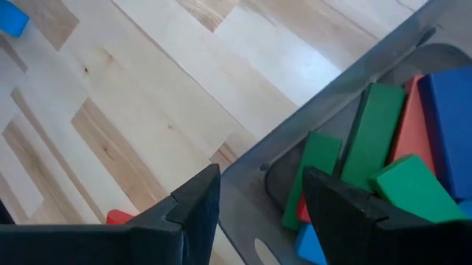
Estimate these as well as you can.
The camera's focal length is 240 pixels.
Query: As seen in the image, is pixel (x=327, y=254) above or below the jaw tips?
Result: Below
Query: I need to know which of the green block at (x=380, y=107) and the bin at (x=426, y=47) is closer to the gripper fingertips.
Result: The green block
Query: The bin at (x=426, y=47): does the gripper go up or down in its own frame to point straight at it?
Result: Up
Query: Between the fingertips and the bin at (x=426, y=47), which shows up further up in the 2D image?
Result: The bin at (x=426, y=47)
